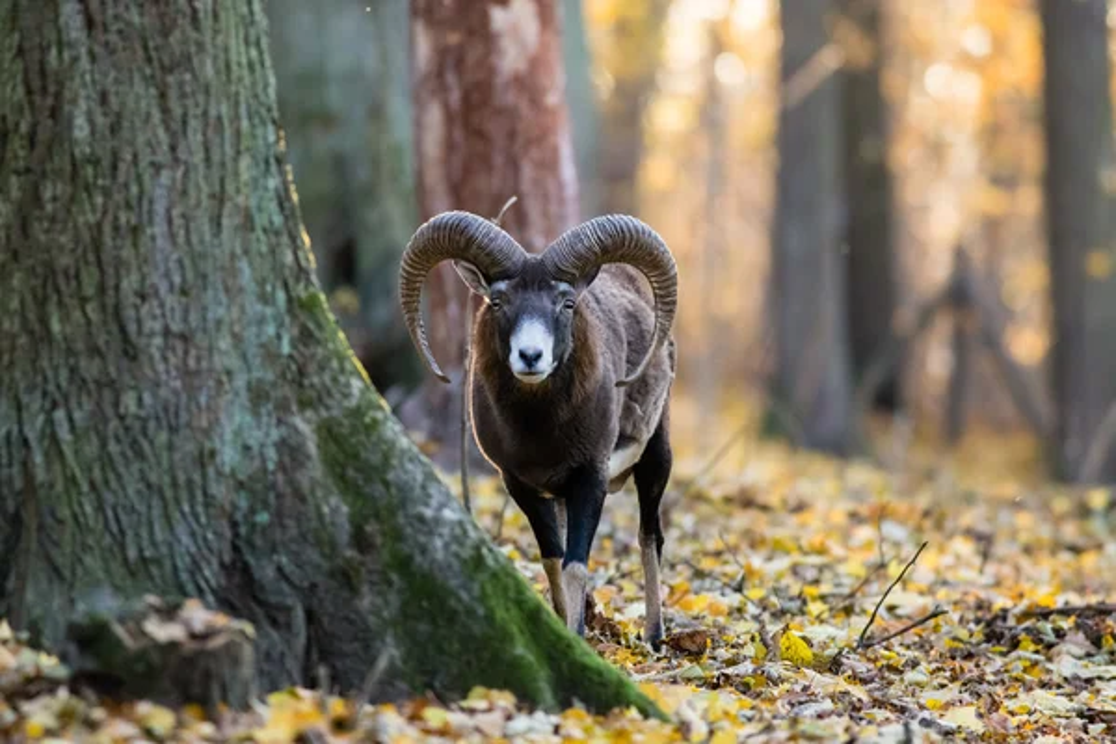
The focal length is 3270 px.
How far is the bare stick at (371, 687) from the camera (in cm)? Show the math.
Edge pixels: (392, 646), (353, 723)
Actual size ≈ 30.1 cm
Size in the image = √((392 - 353)² + (723 - 646)²) = 86 px
Distance = focal length · actual size / size in the image = 3270 · 30.1 / 86 = 1144.5 cm
